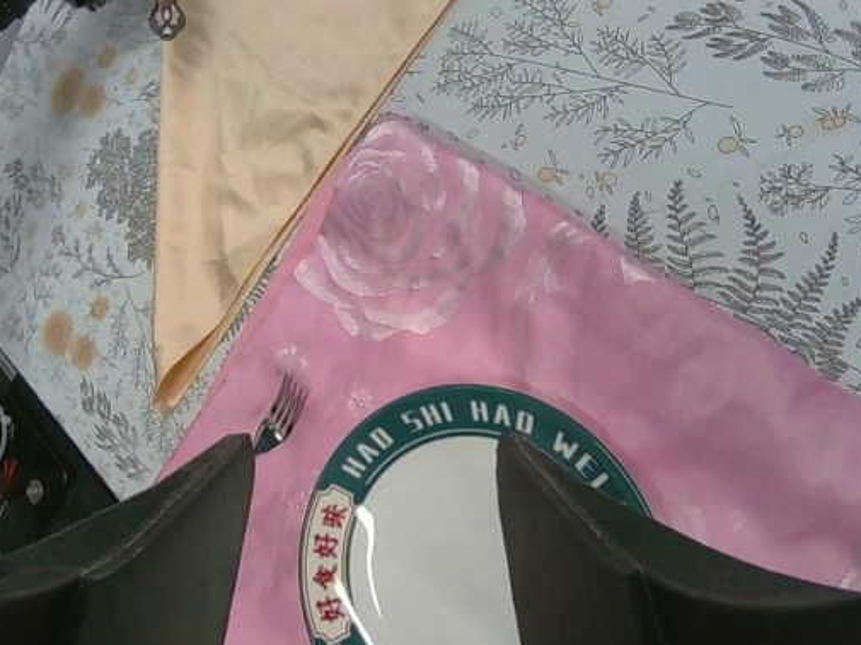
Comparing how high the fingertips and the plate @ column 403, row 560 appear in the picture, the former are higher.
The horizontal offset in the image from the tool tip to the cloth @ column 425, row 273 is 3 centimeters to the right.
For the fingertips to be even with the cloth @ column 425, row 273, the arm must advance 20 centimeters.
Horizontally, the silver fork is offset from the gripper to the left.
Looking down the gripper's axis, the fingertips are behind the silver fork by 17 centimeters.
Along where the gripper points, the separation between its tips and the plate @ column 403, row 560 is 7 centimeters.
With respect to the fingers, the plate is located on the right.
